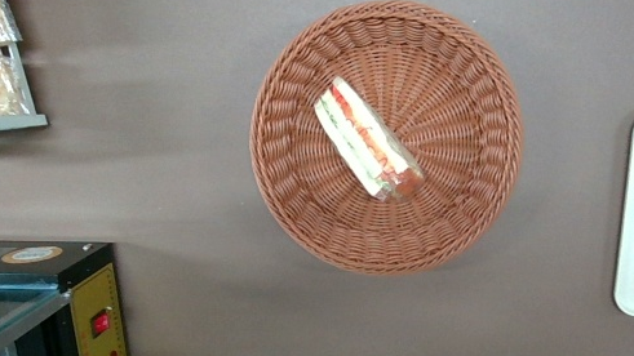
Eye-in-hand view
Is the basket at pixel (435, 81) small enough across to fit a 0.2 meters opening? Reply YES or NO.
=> NO
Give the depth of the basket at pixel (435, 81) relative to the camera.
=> 21.9 inches
